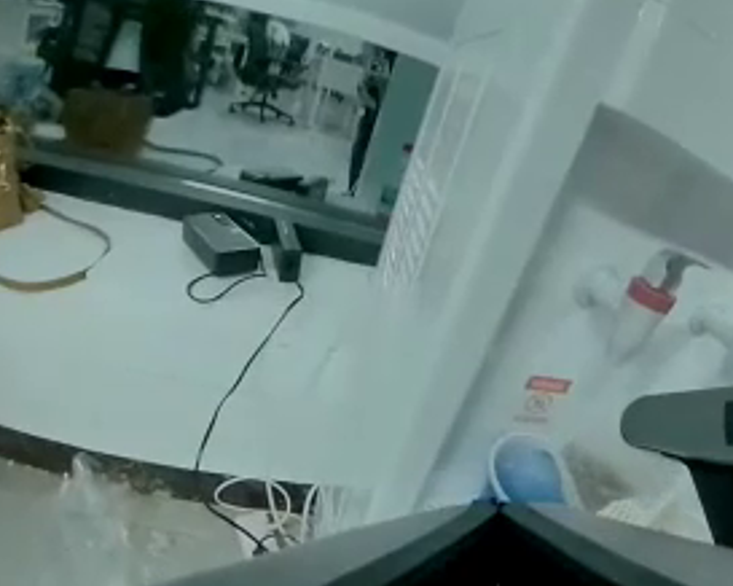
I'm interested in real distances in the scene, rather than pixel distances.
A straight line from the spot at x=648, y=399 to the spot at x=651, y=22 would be 17 cm long.
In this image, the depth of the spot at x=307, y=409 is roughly 60 cm.
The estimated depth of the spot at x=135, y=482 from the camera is 67 cm.
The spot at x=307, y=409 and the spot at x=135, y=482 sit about 37 cm from each other.
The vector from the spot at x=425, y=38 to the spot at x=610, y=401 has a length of 70 cm.
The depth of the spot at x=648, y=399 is 16 cm.
